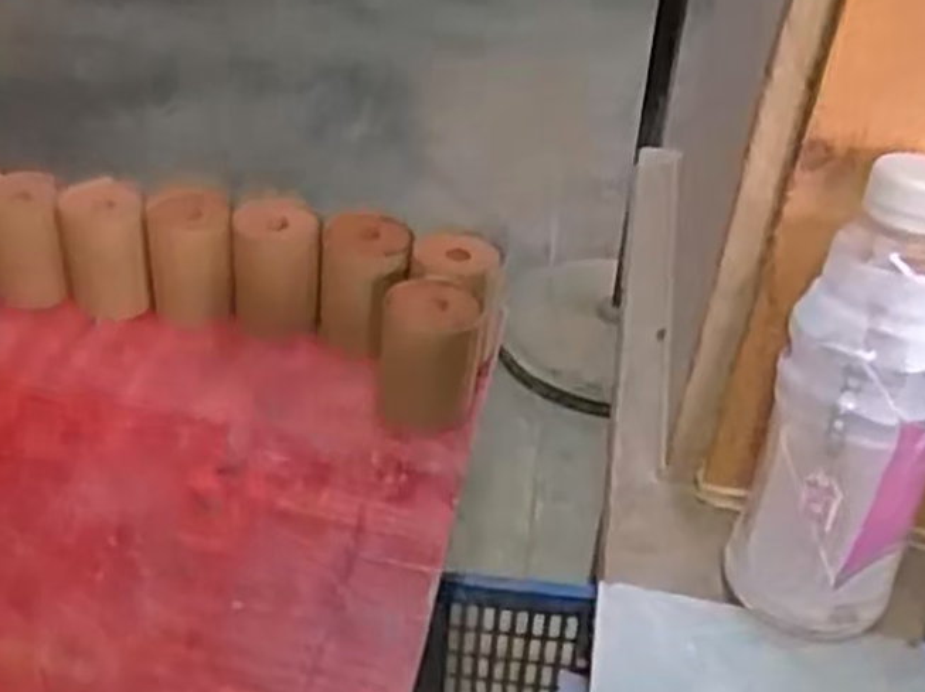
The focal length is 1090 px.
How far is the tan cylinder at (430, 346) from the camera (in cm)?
95.0
